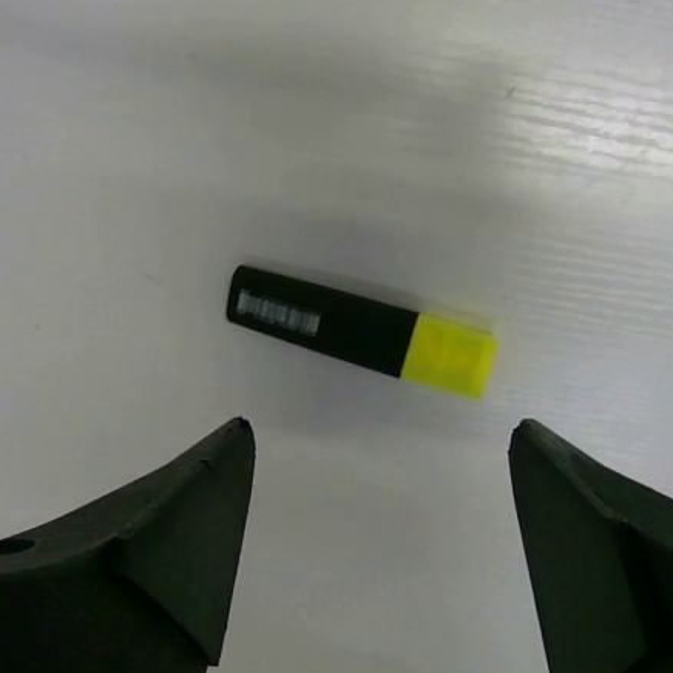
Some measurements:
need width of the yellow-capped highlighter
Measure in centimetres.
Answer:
2.5
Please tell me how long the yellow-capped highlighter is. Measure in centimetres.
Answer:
10.3
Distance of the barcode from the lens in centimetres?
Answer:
23.2
